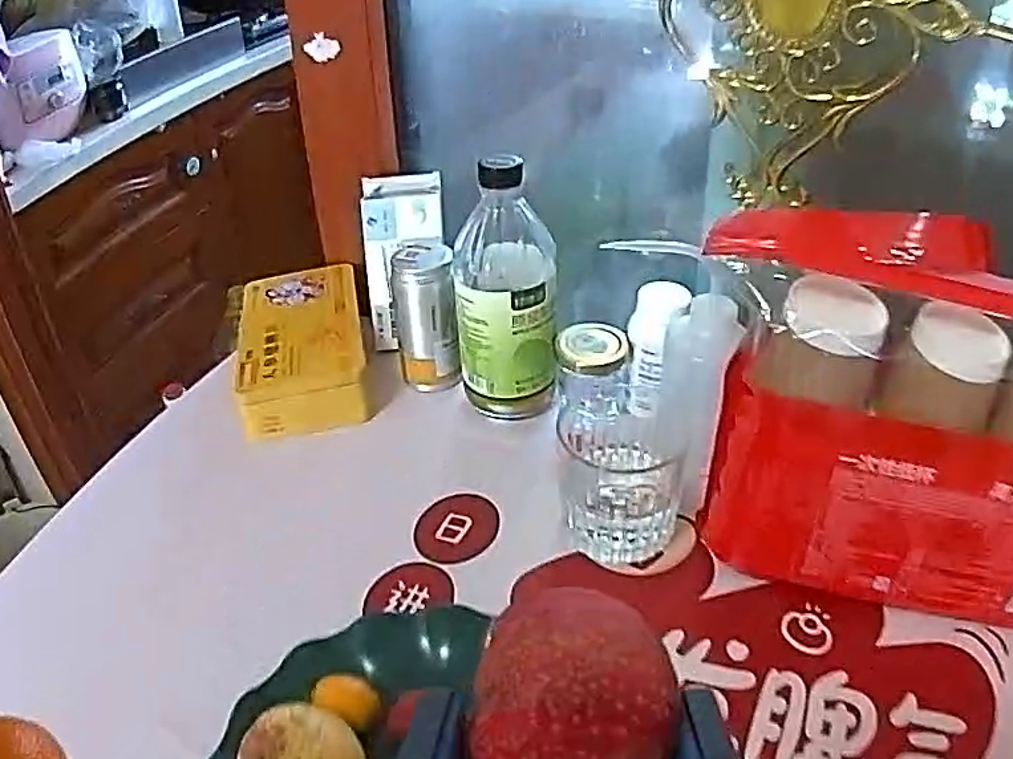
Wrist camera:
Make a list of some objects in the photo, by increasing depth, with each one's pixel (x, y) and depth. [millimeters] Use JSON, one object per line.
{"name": "clear drinking glass", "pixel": [620, 479], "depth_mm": 480}
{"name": "green labeled bottle", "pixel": [505, 262], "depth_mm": 542}
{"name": "glass jar", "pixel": [592, 360], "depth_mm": 574}
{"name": "silver can", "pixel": [420, 271], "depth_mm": 581}
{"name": "yellow box", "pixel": [302, 352], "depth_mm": 610}
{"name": "white carton", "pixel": [396, 210], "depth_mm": 621}

